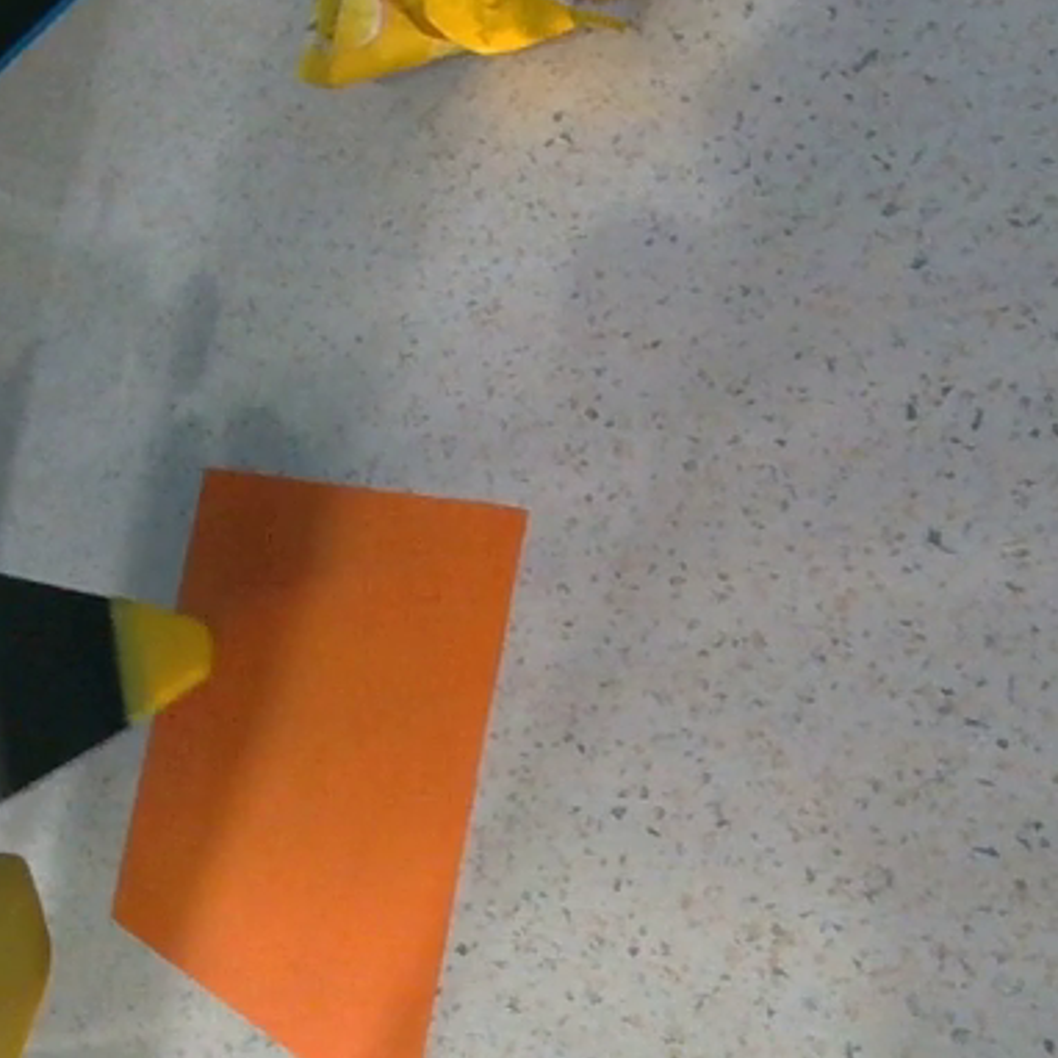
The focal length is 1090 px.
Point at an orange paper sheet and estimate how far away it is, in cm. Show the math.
Position in the image: (292, 859)
Edge pixels: (261, 1025), (362, 492)
Apparent span = √((362 - 261)² + (1025 - 492)²) = 542 px
Actual span ≈ 18.7 cm
Distance from the camera = focal length × actual span / apparent span = 1090 × 18.7 / 542 = 37.6 cm
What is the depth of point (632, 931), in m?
0.280
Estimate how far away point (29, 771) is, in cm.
27.3
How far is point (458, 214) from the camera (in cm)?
37.9
